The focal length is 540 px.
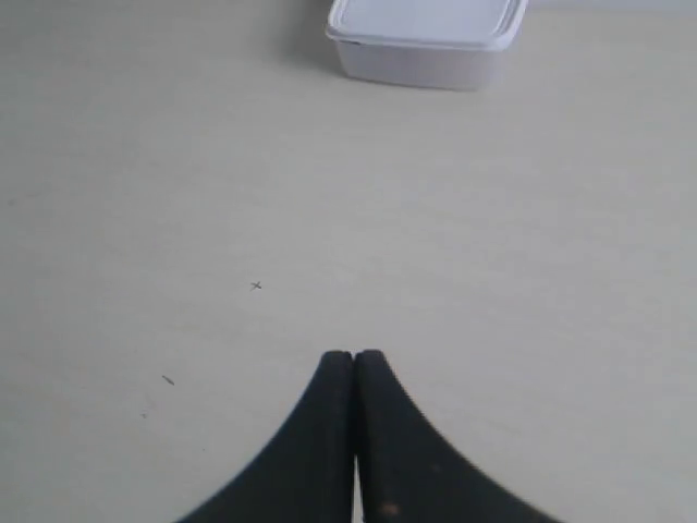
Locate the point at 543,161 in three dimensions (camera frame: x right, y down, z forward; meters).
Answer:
(0.179, -0.071, 0.492)

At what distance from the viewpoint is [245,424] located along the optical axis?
42.0cm

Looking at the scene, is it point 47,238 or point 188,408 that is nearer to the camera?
point 188,408

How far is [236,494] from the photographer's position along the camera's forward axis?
6.7cm

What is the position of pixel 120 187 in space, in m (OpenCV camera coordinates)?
(-0.243, -0.056, 0.578)

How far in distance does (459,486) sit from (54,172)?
651mm

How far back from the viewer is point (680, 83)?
1.650 feet

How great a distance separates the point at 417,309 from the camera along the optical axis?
1.453 feet

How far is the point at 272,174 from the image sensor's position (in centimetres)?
54.7

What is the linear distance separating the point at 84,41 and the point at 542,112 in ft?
1.957

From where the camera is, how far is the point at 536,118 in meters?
0.517

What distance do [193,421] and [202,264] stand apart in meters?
0.145

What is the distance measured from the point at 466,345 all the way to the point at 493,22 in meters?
0.298

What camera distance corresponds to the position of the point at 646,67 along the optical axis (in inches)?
20.46

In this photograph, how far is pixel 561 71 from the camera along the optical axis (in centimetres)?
53.9

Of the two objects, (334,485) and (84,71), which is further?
(84,71)
